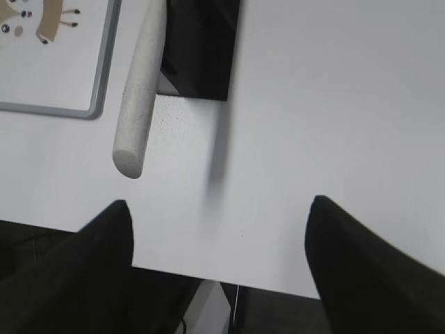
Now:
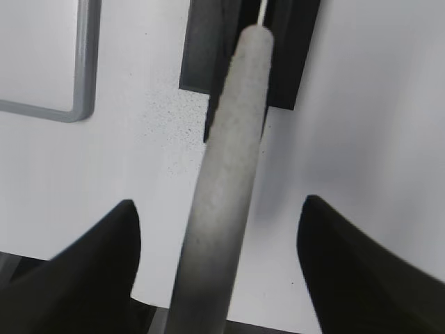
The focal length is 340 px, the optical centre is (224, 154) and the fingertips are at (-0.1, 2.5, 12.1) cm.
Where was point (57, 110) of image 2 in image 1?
[79, 110]
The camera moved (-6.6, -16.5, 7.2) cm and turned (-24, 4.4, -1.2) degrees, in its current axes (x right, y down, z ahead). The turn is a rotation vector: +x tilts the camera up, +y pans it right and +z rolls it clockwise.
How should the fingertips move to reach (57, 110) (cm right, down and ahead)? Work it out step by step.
In image 1: (79, 110)
Lens distortion: small
With the camera's turn undone = (79, 110) rotated by (24, -4.4, 1.2) degrees = (22, -63)
Disparity in y = -63 − 110 = -173 px
Pixels from centre = -63 − 154 = -217 px
Depth = (focal length × move down − pixels from centre × move ahead) / disparity = (340 × (-16.5) − (-217) × 7.2) / (-173) = (-5610 − (-1562.4)) / (-173) = -4047.6 / (-173) = 23.4 cm
Right of the camera ≈ -11.3 cm
Down from the camera ≈ -3.0 cm
Offset = (right, down, depth) − fingertips = (-11.3, -3.0, 23.4) − (-0.1, 2.5, 12.1) = (-11.2, -5.5, 11.3) cm
Between the fingers? no
